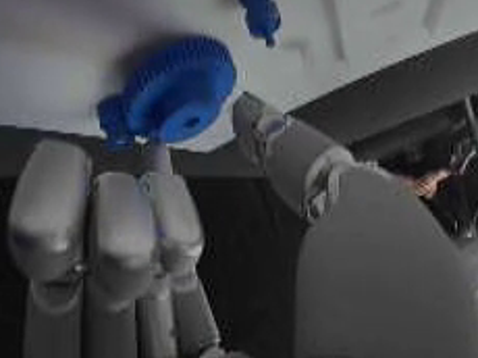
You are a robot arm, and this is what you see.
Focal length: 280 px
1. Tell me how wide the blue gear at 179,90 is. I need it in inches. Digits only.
1.6
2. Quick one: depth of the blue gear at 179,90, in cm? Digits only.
12.7
